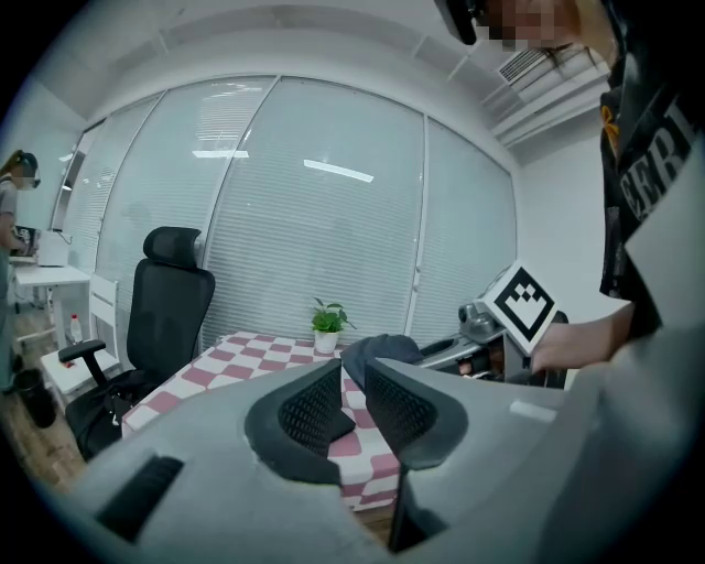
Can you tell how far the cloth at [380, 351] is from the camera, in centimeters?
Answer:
I'd estimate 16.7 cm.
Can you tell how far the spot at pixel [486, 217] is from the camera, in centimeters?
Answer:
I'd say 102.8 cm.
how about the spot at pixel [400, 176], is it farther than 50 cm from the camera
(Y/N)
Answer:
Y
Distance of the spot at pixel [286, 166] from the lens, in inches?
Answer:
It's roughly 28.9 in from the lens.
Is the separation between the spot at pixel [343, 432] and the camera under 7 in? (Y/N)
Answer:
N
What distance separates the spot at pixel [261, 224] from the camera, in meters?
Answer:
Depth: 0.720 m.
